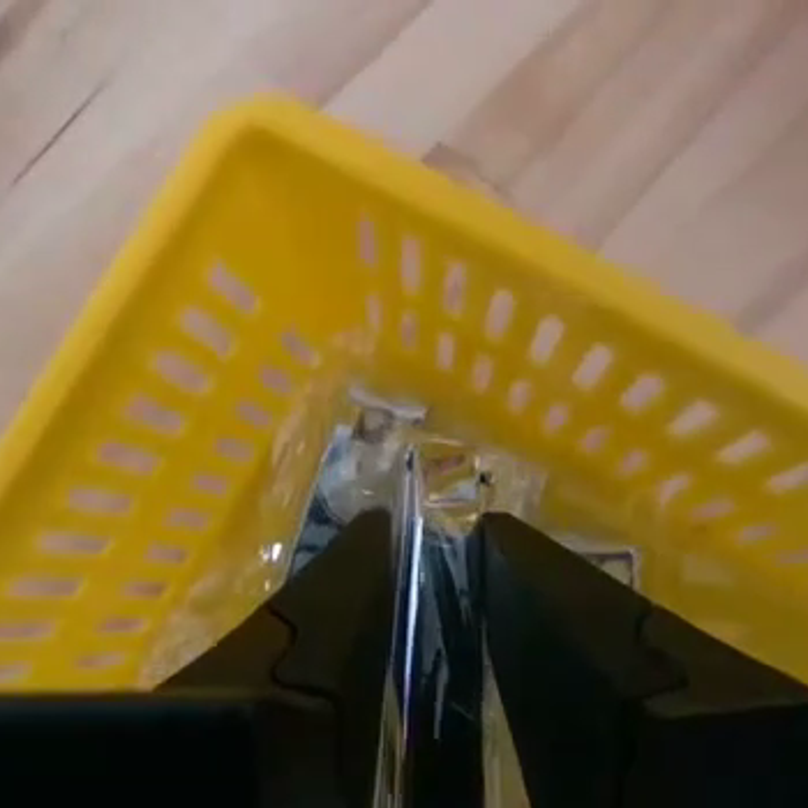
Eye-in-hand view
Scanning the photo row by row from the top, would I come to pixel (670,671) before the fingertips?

no

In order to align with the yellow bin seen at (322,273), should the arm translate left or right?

left

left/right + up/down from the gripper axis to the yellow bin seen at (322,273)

17 millimeters left, then 38 millimeters up

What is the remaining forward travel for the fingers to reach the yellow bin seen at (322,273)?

16 millimeters

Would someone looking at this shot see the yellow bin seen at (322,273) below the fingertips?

no

